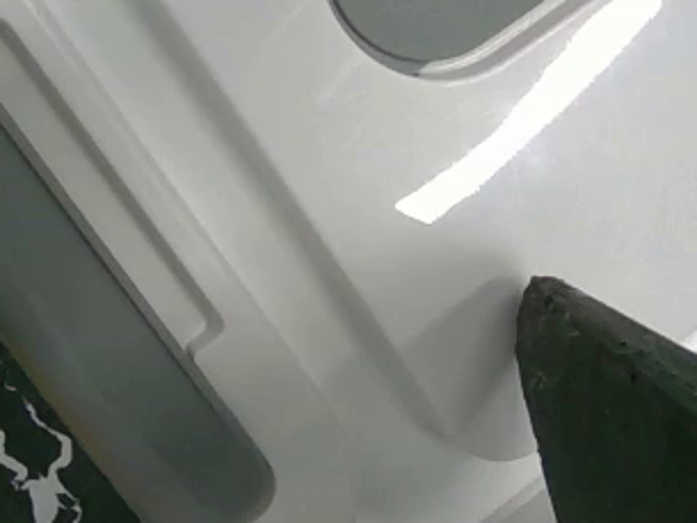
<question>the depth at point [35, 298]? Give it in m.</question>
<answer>about 0.138 metres</answer>
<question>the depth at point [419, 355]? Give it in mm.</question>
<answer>about 162 millimetres</answer>
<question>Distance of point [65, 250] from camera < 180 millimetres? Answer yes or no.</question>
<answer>yes</answer>
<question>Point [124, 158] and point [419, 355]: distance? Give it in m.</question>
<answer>about 0.057 metres</answer>
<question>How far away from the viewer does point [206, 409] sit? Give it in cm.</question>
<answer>about 14.9 centimetres</answer>
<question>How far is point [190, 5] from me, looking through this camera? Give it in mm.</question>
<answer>about 141 millimetres</answer>
